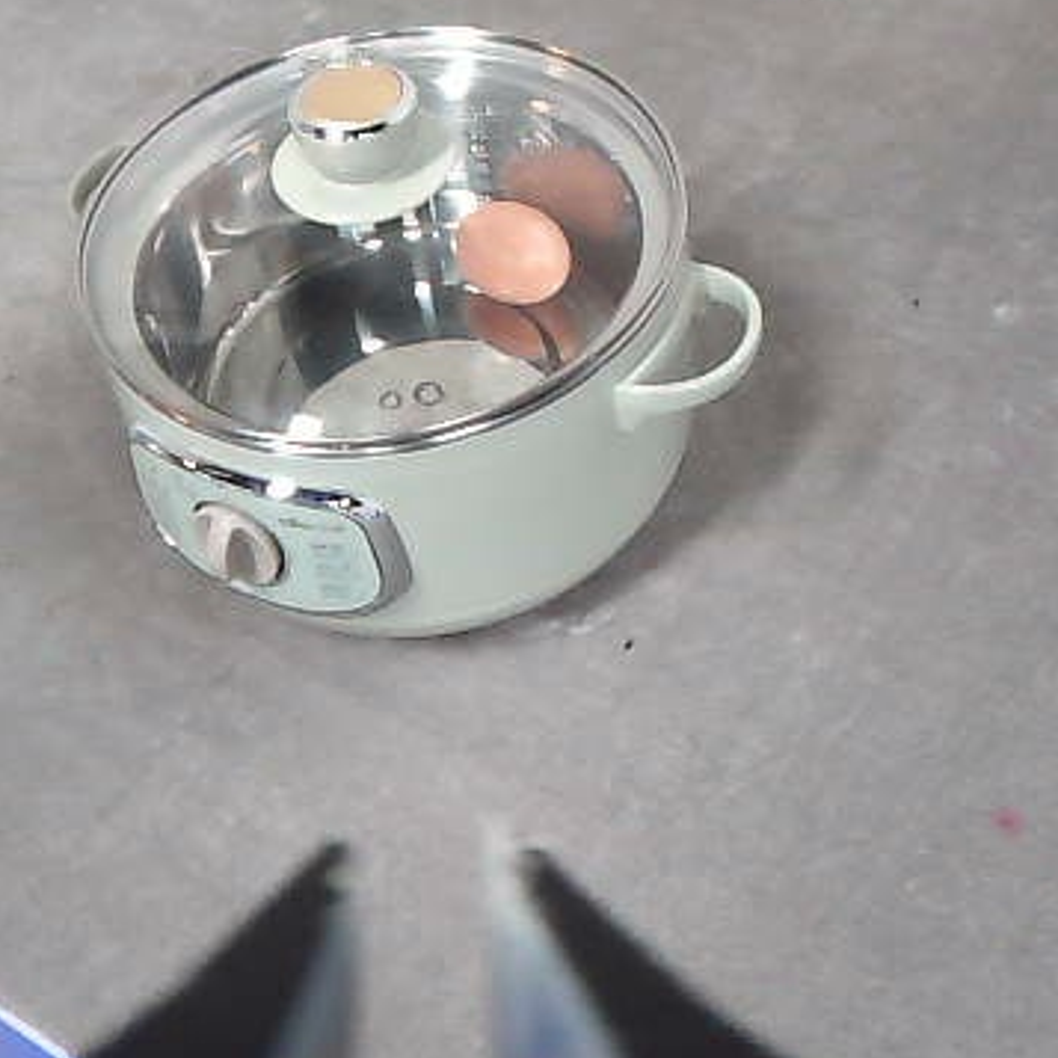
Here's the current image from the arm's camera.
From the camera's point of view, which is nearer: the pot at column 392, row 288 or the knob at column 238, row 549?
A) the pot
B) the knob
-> B
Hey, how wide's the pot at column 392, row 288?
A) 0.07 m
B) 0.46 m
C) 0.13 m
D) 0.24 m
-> D
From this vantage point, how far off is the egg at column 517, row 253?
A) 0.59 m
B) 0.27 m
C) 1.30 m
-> A
